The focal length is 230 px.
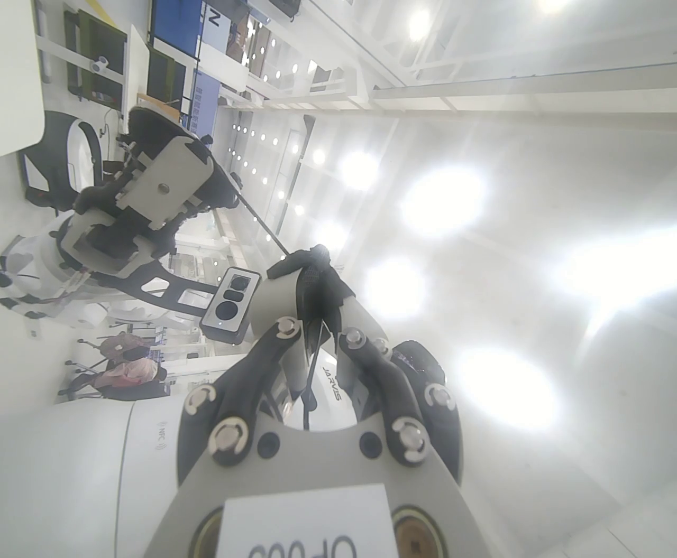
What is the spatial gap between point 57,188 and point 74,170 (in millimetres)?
193

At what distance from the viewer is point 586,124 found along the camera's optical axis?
248.6 centimetres

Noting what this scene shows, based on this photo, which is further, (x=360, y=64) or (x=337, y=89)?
(x=337, y=89)

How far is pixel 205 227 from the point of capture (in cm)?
617.9

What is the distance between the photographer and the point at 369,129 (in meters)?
4.653

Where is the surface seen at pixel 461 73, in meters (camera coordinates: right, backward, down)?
(2.012, -3.481, -3.013)

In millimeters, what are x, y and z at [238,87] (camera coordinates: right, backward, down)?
(-1938, -5269, -4241)

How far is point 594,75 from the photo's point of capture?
2195 mm

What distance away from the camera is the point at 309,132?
568.9 centimetres

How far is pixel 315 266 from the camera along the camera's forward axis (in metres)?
0.122

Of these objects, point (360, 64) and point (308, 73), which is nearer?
point (360, 64)

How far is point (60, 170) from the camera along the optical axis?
1.585 meters

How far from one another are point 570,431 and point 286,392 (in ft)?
13.470

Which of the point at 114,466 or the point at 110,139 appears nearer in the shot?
the point at 114,466

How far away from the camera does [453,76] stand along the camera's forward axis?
11.725 ft

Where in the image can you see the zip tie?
[260, 220]

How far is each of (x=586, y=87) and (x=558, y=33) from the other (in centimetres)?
97.3

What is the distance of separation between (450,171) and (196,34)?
197.72 inches
